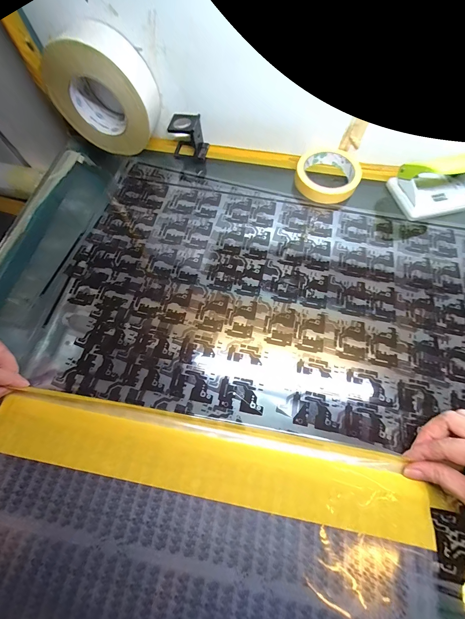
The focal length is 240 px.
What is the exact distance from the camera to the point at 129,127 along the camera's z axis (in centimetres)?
37.3

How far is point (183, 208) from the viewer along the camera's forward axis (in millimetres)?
378

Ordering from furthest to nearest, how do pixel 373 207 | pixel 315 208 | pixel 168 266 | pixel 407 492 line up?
1. pixel 373 207
2. pixel 315 208
3. pixel 168 266
4. pixel 407 492

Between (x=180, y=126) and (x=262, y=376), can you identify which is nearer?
(x=262, y=376)

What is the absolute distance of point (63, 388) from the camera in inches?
11.18

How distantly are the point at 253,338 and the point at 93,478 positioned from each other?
223 mm

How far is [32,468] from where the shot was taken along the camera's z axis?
0.827 feet

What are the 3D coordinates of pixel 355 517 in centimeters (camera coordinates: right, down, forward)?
(11.8, 20.0, 23.3)

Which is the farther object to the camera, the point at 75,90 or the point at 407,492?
the point at 75,90

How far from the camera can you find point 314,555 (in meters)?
0.223

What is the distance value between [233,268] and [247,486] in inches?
9.90

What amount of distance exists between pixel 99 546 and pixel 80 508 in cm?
3.8

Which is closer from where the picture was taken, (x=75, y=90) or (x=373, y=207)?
(x=75, y=90)

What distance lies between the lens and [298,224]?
0.364m

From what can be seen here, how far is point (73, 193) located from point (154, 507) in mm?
506

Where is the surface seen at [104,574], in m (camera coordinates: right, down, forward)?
(-0.116, 0.240, 0.219)

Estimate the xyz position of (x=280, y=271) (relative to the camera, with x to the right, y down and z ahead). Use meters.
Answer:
(0.066, -0.052, 0.334)

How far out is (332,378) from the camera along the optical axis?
0.924ft

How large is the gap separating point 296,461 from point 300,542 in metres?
0.065

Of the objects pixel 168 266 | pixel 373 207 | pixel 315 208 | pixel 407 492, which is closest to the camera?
pixel 407 492

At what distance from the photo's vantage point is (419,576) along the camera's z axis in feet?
0.711

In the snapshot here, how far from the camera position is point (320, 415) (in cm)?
26.7

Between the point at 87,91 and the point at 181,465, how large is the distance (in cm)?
52.8
